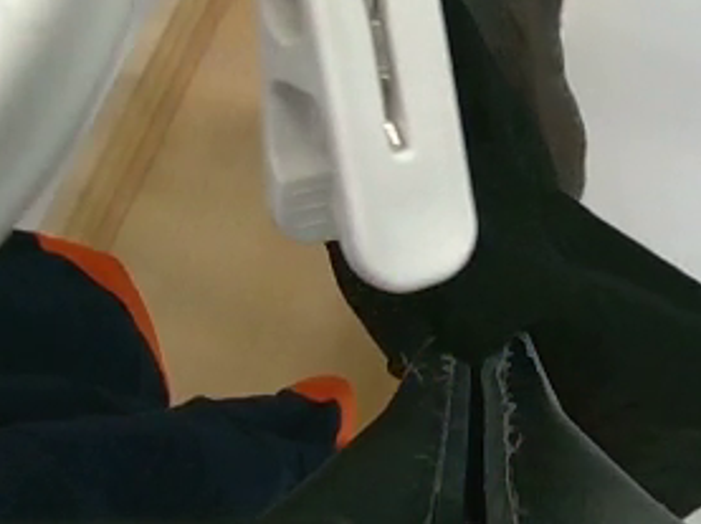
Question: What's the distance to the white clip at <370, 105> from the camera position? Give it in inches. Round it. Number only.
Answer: 4

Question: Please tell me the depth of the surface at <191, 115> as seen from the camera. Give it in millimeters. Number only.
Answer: 634

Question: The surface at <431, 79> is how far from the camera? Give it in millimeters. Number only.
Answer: 107

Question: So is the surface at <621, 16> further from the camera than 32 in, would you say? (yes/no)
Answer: No

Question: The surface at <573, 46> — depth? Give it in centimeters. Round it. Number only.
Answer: 60

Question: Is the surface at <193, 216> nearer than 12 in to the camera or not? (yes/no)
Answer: No

